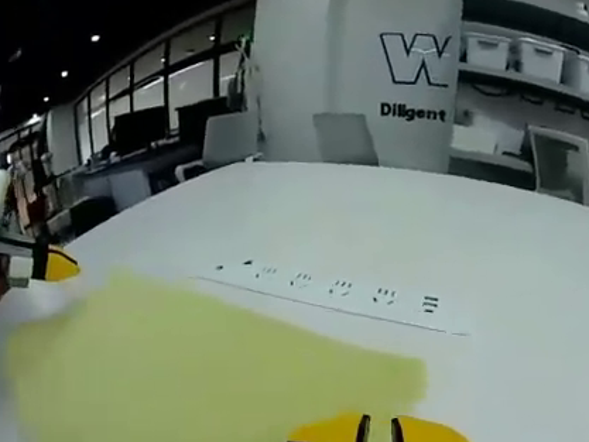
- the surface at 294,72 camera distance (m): 2.21
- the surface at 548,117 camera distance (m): 1.58
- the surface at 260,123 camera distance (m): 2.44
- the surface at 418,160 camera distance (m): 2.23
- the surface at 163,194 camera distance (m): 0.75
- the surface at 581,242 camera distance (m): 0.32
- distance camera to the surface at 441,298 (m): 0.24
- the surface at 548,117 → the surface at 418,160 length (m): 1.15
